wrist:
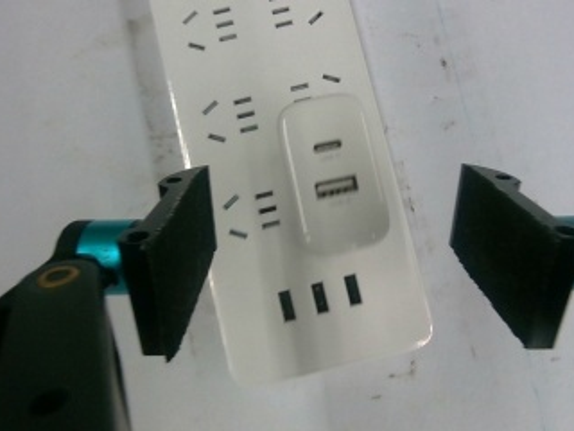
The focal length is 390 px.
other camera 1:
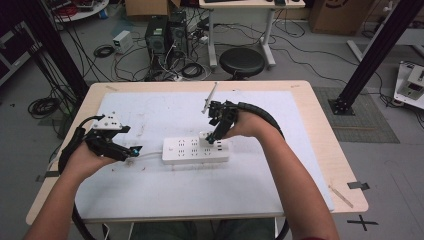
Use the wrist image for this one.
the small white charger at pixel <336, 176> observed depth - 16.1 centimetres.
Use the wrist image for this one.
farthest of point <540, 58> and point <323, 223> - Point <540, 58>.
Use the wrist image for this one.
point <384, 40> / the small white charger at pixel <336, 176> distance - 8.3 centimetres.
